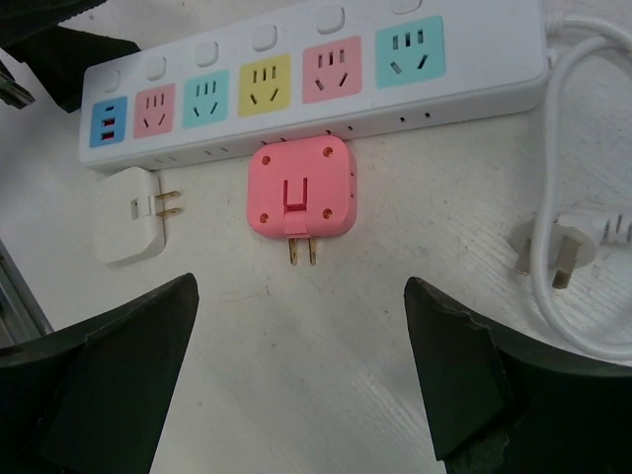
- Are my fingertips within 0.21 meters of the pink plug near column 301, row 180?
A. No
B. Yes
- B. Yes
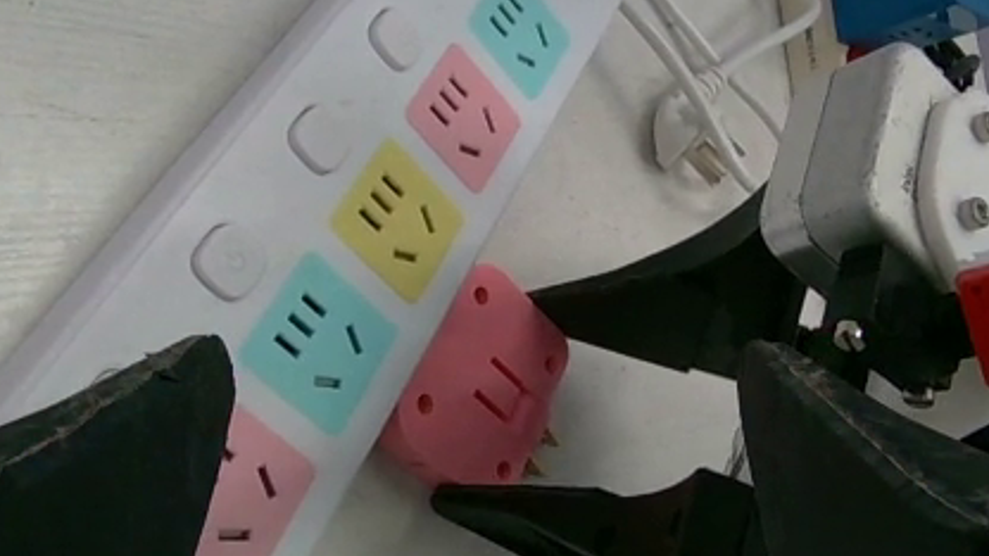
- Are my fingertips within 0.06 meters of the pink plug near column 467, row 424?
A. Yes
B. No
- B. No
